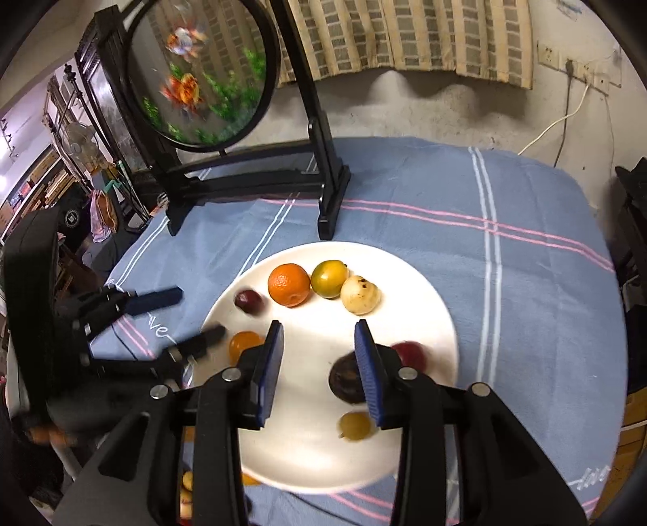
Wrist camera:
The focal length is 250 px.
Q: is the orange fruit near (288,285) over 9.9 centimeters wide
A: no
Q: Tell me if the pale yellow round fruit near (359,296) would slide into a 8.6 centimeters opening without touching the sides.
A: yes
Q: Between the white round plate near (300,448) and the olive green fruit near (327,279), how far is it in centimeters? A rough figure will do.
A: 17 centimeters
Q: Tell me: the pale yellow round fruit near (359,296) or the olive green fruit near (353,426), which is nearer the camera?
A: the olive green fruit
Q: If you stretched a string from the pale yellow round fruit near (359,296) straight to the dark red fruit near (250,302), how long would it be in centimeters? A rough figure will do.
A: 12 centimeters
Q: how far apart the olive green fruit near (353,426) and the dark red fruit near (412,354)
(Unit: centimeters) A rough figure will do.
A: 7 centimeters
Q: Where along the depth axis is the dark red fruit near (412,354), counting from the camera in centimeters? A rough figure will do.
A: 18 centimeters
